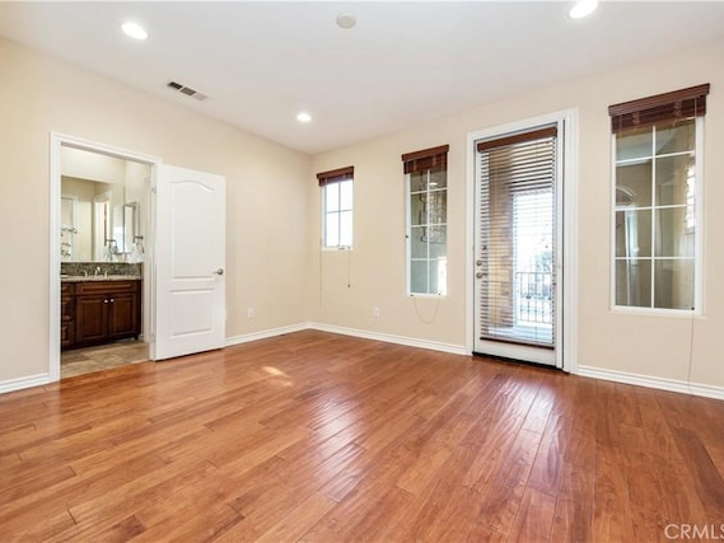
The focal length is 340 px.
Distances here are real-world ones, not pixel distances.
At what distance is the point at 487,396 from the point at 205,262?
3312mm

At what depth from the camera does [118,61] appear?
9.74 feet

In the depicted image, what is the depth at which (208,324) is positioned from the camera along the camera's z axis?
158 inches

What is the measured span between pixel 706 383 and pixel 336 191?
453 centimetres

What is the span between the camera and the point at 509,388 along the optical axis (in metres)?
2.88

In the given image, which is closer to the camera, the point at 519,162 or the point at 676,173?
the point at 676,173

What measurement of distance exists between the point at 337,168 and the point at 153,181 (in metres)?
2.46

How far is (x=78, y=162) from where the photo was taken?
477 cm

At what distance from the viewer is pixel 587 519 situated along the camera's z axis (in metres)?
1.39

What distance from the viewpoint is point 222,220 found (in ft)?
13.5

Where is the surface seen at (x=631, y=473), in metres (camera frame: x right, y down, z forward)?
(1.34, 1.00, 1.70)

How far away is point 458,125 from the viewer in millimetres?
3967

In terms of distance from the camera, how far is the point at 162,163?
3649mm

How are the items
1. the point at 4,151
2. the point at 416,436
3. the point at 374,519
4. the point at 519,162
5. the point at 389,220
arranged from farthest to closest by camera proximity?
1. the point at 389,220
2. the point at 519,162
3. the point at 4,151
4. the point at 416,436
5. the point at 374,519

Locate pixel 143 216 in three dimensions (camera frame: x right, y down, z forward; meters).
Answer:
(-3.05, -0.77, 4.68)

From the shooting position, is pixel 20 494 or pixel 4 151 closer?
pixel 20 494

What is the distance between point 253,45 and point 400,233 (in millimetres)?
2579

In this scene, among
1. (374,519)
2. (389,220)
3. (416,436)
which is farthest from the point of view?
(389,220)

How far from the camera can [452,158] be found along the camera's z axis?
4.01 metres

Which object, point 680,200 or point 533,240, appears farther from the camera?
point 533,240

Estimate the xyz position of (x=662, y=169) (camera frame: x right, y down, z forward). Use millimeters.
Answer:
(2564, -873, 2921)

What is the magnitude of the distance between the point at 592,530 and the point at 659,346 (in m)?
2.26

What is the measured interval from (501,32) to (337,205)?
3.08 meters
